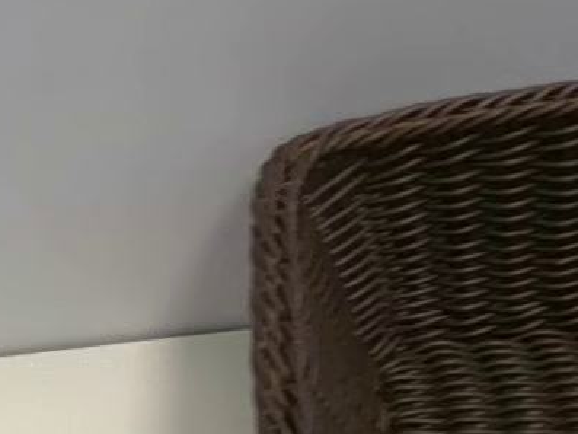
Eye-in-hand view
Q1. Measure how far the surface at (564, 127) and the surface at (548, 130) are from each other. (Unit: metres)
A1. 0.006 m

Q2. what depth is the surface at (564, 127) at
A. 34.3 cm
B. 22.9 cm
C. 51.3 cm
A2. A

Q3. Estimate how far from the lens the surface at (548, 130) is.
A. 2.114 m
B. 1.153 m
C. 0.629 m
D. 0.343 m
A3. D

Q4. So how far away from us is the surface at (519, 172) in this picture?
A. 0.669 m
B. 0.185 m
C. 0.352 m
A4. C

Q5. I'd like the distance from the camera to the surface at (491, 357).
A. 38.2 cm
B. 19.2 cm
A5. A

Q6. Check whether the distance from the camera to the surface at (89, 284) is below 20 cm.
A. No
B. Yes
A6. A

